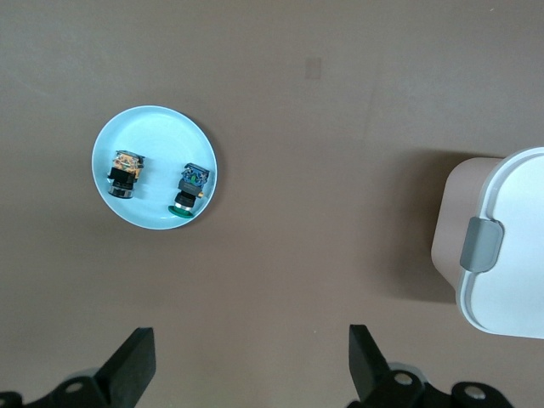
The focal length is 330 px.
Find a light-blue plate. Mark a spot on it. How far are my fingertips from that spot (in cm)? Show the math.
Where the fingertips would meet: at (253, 332), depth ~ 16.4 cm
Light-blue plate: at (154, 132), depth ~ 49.0 cm
Forward = object depth - fingertip depth = 49.0 - 16.4 = 32.6 cm
Right of the fingertips ~ -16.9 cm
Down from the fingertips ~ -17.5 cm
Distance = sqrt(forward**2 + right**2 + down**2) = sqrt(32.6**2 + (-16.9)**2 + (-17.5)**2) = 40.7 cm
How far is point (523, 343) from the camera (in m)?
0.59
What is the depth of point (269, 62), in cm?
47.0
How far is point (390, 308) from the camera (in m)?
0.57
